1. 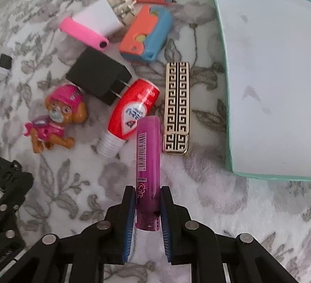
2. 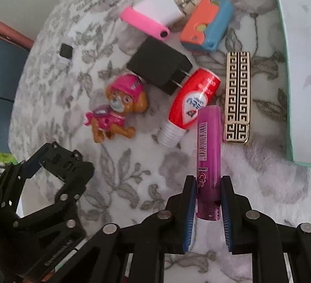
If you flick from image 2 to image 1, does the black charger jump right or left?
Left
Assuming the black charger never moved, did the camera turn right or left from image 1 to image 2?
Left
